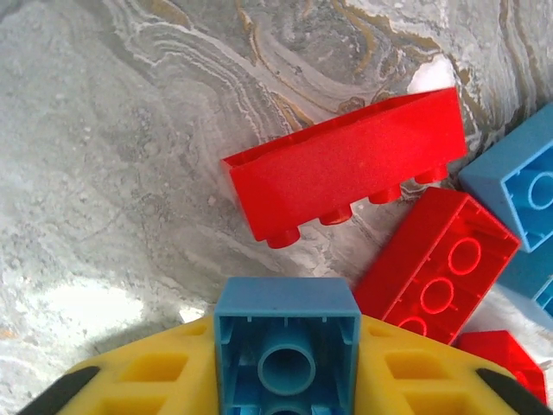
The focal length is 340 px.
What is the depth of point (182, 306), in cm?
11.4
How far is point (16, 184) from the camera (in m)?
0.10
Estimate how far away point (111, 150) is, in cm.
9.9
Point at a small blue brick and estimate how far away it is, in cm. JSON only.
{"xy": [287, 332], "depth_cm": 7.7}
